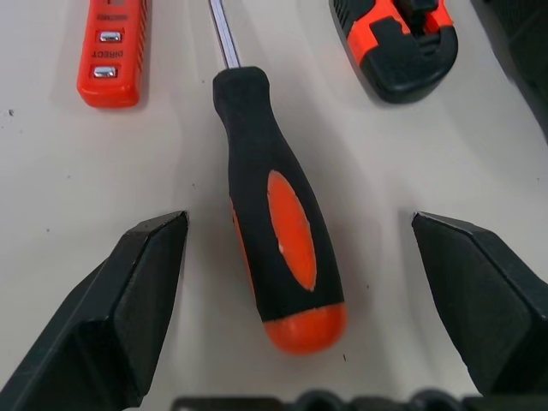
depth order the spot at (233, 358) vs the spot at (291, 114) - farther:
The spot at (291, 114).
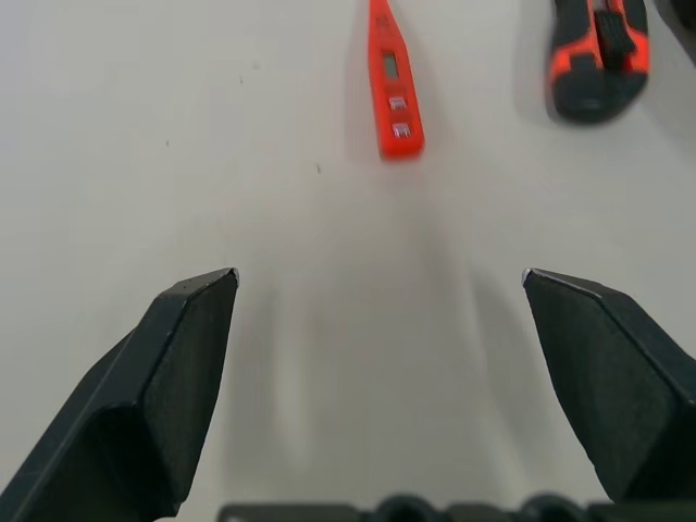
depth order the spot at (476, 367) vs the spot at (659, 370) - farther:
The spot at (476, 367).
